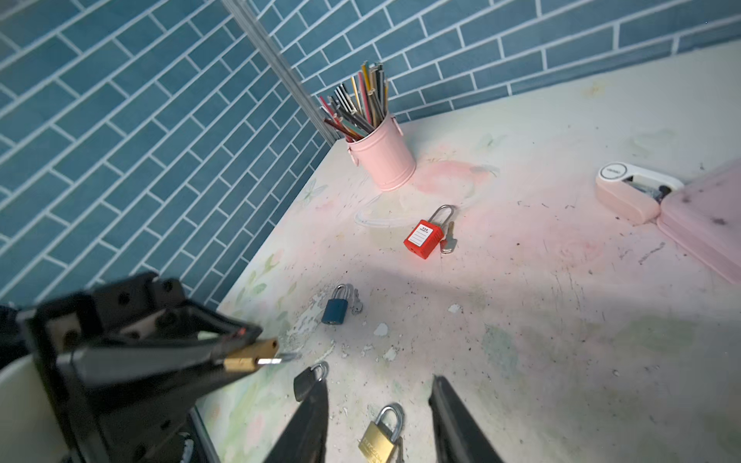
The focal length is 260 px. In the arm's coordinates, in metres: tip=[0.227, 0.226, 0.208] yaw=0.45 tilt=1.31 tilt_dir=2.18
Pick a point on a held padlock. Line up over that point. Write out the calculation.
Held padlock: pixel (251, 354)
Where the gripper would land: below the picture
Error right in the picture: about -0.077 m
Error up in the picture: about 0.029 m
Picture right, in the arm's axes = (cos(yaw), sin(yaw)) = (cos(0.45), sin(0.45)) = (0.900, 0.435)
Picture up, in the arm's axes = (-sin(yaw), cos(yaw)) = (-0.435, 0.900)
Move = error right * picture right + error up * picture up = -0.077 * (0.900, 0.435) + 0.029 * (-0.435, 0.900) = (-0.082, -0.007) m
Target = tip + move = (0.227, 0.226) + (-0.082, -0.007) = (0.145, 0.219) m
Length of the move = sqrt((-0.082)^2 + (-0.007)^2) = 0.082 m
Lined up to begin with (within 0.02 m)? 0.082 >= 0.02, so no
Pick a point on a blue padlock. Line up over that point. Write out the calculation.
Blue padlock: pixel (335, 309)
Where the gripper would land: below the picture
Error right in the picture: about -0.179 m
Error up in the picture: about 0.188 m
Picture right, in the arm's axes = (cos(yaw), sin(yaw)) = (cos(0.45), sin(0.45)) = (0.900, 0.435)
Picture up, in the arm's axes = (-sin(yaw), cos(yaw)) = (-0.435, 0.900)
Move = error right * picture right + error up * picture up = -0.179 * (0.900, 0.435) + 0.188 * (-0.435, 0.900) = (-0.243, 0.091) m
Target = tip + move = (0.227, 0.226) + (-0.243, 0.091) = (-0.016, 0.317) m
Length of the move = sqrt((-0.243)^2 + 0.091^2) = 0.259 m
Lined up to begin with (within 0.02 m)? 0.259 >= 0.02, so no
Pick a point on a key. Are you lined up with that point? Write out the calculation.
Key: pixel (449, 240)
Where the gripper would land: below the picture
Error right in the picture: about 0.012 m
Error up in the picture: about 0.235 m
Picture right, in the arm's axes = (cos(yaw), sin(yaw)) = (cos(0.45), sin(0.45)) = (0.900, 0.435)
Picture up, in the arm's axes = (-sin(yaw), cos(yaw)) = (-0.435, 0.900)
Move = error right * picture right + error up * picture up = 0.012 * (0.900, 0.435) + 0.235 * (-0.435, 0.900) = (-0.091, 0.217) m
Target = tip + move = (0.227, 0.226) + (-0.091, 0.217) = (0.136, 0.443) m
Length of the move = sqrt((-0.091)^2 + 0.217^2) = 0.235 m
Lined up (within 0.02 m)? 0.235 >= 0.02, so no
